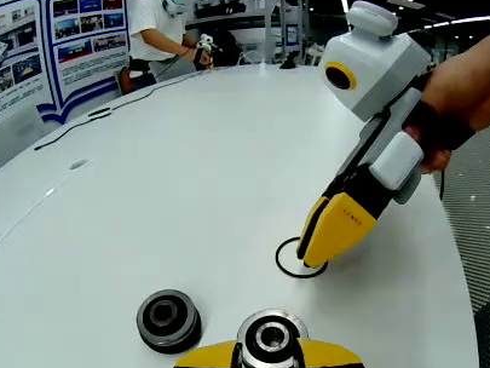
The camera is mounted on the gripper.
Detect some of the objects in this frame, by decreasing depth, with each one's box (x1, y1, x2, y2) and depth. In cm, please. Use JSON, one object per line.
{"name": "white plastic bin", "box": [284, 5, 300, 24], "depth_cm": 255.7}
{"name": "white plastic bin", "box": [230, 27, 281, 46], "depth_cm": 212.1}

